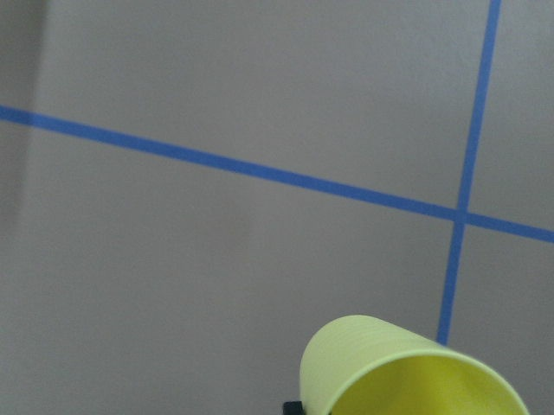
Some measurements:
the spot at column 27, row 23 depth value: 28.5 cm
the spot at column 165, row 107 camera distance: 29.8 cm
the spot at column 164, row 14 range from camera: 29.9 cm
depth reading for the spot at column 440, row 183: 32.9 cm
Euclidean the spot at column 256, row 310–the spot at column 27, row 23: 26.6 cm
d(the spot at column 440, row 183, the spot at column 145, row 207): 23.2 cm
